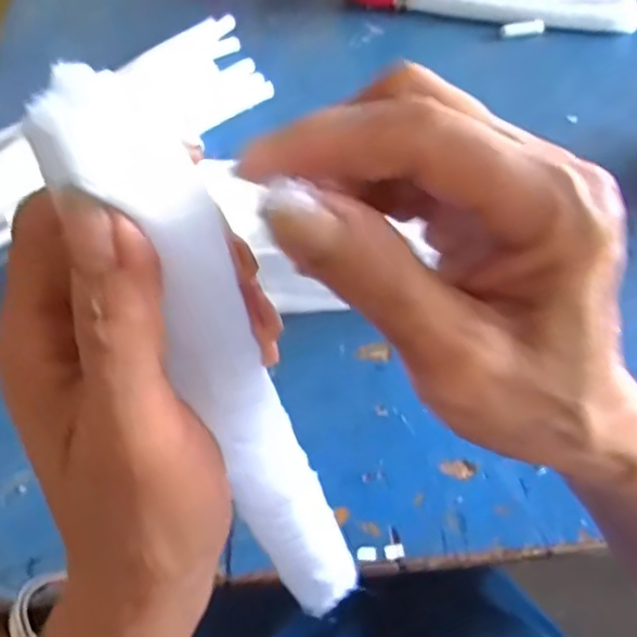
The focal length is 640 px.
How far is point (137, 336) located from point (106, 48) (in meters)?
0.875

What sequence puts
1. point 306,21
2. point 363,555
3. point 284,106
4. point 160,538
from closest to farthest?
point 160,538 → point 363,555 → point 284,106 → point 306,21

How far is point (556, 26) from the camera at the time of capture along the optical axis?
83.0 cm

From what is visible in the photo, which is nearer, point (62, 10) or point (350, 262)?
point (350, 262)

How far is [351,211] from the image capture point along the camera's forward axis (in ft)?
0.462

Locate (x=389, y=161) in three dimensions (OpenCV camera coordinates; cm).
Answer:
(1.6, -3.5, 14.2)

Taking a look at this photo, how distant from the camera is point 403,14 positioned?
2.914 ft

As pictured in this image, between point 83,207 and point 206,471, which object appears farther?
point 206,471

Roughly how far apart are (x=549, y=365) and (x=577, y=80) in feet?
2.521

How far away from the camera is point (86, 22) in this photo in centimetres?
92.3

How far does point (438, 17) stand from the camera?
87.6cm

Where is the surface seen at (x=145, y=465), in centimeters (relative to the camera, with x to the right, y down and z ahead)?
(-4.0, 3.4, 14.7)

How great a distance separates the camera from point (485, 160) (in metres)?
0.136

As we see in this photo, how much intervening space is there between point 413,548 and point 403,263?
339mm

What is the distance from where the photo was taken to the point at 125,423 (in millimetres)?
145

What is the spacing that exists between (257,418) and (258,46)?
2.567 feet

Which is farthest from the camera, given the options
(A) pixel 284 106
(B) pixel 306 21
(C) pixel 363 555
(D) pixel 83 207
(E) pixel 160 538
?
(B) pixel 306 21

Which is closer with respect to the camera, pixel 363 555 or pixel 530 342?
pixel 530 342

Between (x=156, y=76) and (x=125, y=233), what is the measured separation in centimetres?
70.9

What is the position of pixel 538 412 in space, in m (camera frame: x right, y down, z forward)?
(0.053, 0.022, 0.153)

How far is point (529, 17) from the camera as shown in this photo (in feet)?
2.721

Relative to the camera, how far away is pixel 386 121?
0.139 metres

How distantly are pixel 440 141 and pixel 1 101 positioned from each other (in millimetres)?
852
